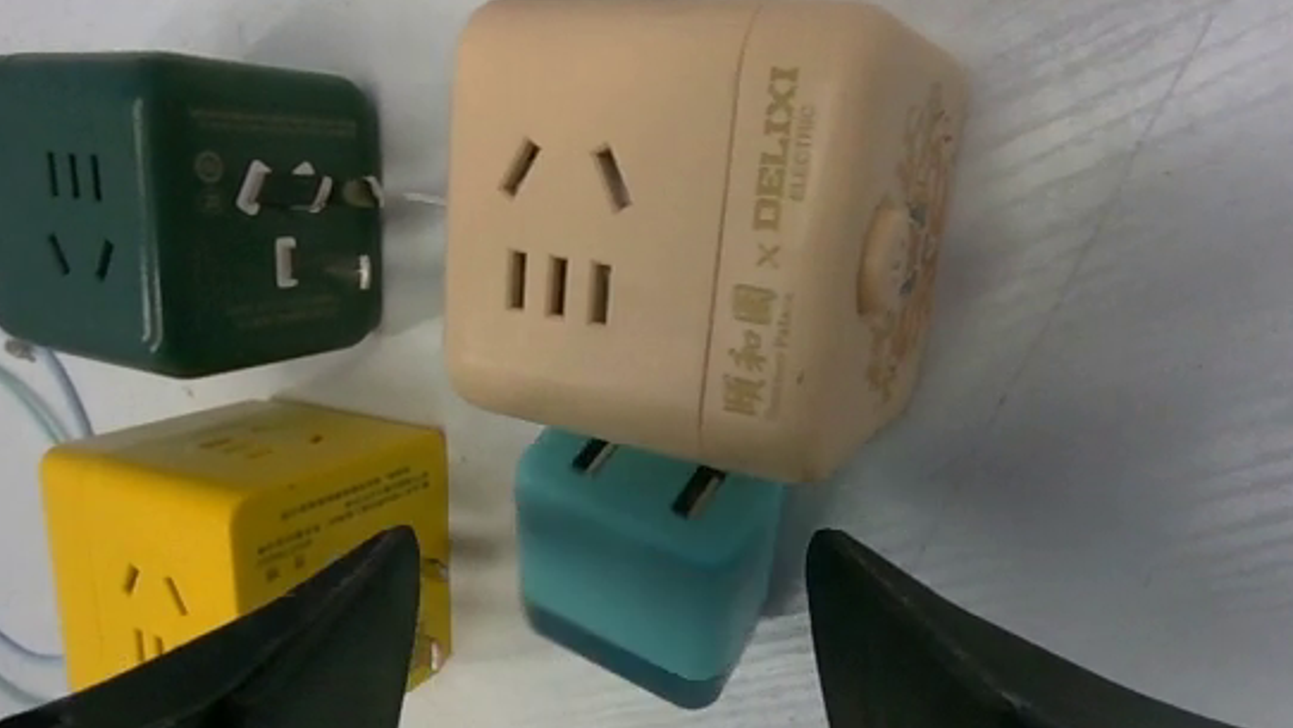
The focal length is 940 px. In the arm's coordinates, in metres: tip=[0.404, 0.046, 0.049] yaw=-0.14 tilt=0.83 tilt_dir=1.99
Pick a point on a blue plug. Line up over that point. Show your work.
Blue plug: pixel (645, 550)
Where the gripper would land: (614, 551)
Gap right in the image ~ 0.005 m
Gap up in the image ~ 0.001 m
Image right, in the arm's axes = (cos(yaw), sin(yaw)) = (cos(-0.14), sin(-0.14)) = (0.990, -0.140)
Image up, in the arm's axes = (-sin(yaw), cos(yaw)) = (0.140, 0.990)
Move = gap right * image right + gap up * image up = 0.005 * (0.990, -0.140) + 0.001 * (0.140, 0.990) = (0.005, 0.000) m
Target = tip + move = (0.404, 0.046) + (0.005, 0.000) = (0.409, 0.046) m
Distance to move = sqrt(0.005**2 + 0.000**2) = 0.005 m
Lined up already (within 0.02 m)? 0.005 < 0.02, so yes
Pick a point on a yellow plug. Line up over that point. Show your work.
Yellow plug: pixel (184, 521)
Where the gripper would land: (614, 551)
Gap right in the image ~ -0.076 m
Gap up in the image ~ -0.001 m
Image right, in the arm's axes = (cos(yaw), sin(yaw)) = (cos(-0.14), sin(-0.14)) = (0.990, -0.140)
Image up, in the arm's axes = (-sin(yaw), cos(yaw)) = (0.140, 0.990)
Move = gap right * image right + gap up * image up = -0.076 * (0.990, -0.140) + (-0.001) * (0.140, 0.990) = (-0.075, 0.010) m
Target = tip + move = (0.404, 0.046) + (-0.075, 0.010) = (0.329, 0.056) m
Distance to move = sqrt((-0.075)**2 + 0.010**2) = 0.076 m
Lined up already (within 0.02 m)? 0.076 >= 0.02, so no
